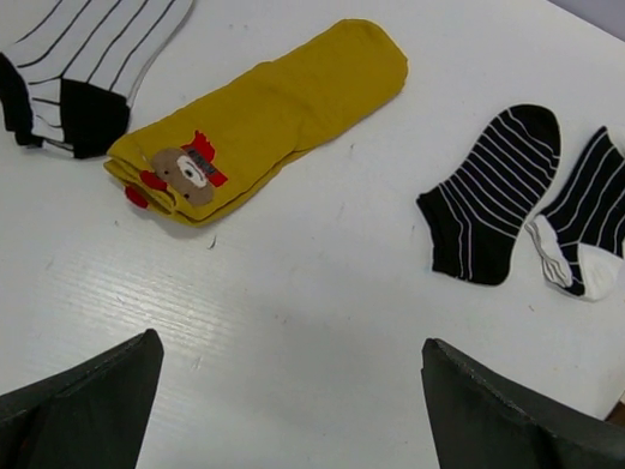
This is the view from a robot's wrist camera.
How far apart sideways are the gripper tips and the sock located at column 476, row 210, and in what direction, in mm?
right: 150
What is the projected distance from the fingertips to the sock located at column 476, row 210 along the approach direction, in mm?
237
